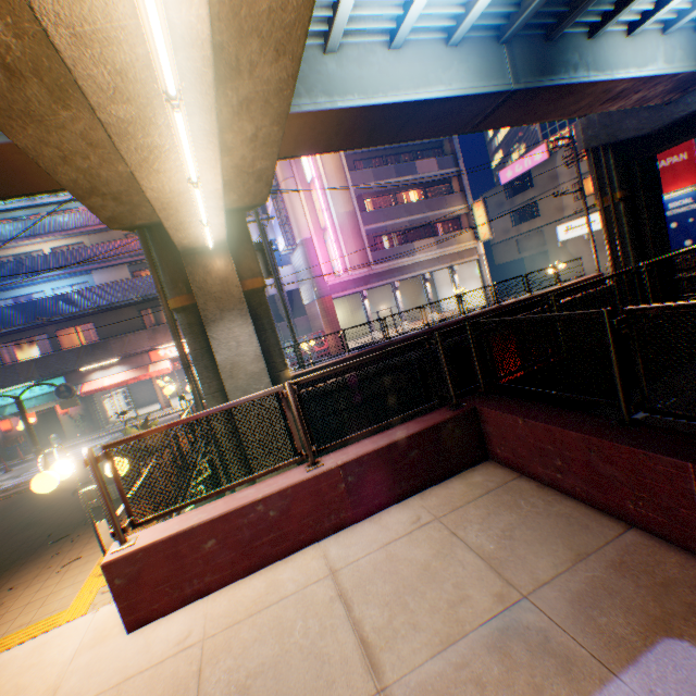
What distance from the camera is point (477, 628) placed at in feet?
10.0

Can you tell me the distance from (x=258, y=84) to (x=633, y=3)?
11.5 m

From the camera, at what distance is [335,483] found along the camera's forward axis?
491 centimetres

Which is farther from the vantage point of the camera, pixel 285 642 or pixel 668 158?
pixel 668 158

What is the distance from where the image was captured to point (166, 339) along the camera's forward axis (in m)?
22.5

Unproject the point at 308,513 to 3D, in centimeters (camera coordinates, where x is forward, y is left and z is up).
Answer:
(480, 55, -229)

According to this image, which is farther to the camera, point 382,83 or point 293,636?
point 382,83

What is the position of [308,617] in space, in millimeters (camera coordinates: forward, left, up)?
(3660, 417, -2831)

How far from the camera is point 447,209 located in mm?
29562

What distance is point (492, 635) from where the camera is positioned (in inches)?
116

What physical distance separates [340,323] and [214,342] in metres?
23.5

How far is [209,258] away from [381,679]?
11557 millimetres

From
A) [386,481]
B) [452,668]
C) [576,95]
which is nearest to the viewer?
[452,668]

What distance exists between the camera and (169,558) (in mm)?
4270

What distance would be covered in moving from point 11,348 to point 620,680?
29581 mm

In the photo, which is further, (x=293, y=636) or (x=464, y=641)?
(x=293, y=636)

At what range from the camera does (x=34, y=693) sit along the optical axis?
145 inches

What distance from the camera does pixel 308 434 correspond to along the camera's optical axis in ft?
17.1

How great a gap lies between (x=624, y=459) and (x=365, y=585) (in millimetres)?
3014

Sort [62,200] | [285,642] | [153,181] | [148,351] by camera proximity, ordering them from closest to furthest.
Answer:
[285,642] < [153,181] < [148,351] < [62,200]

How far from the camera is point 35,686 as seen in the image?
12.4ft

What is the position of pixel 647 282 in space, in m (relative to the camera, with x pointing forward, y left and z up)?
(7.09, -6.10, 1.34)

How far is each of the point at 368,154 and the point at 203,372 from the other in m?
24.6
